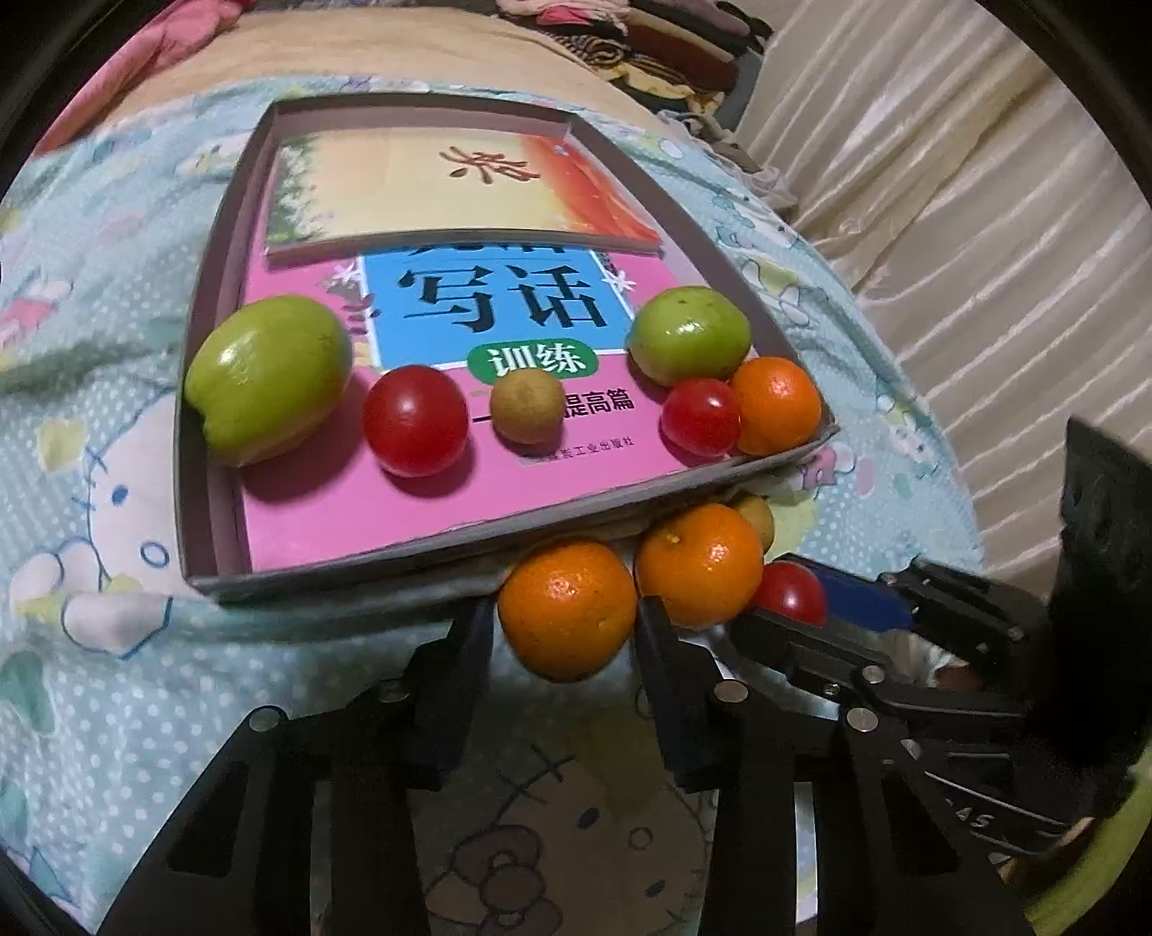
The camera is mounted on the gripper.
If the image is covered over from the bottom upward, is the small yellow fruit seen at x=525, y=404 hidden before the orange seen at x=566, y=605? No
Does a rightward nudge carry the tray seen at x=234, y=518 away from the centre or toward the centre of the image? Toward the centre
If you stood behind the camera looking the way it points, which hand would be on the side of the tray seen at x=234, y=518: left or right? Left
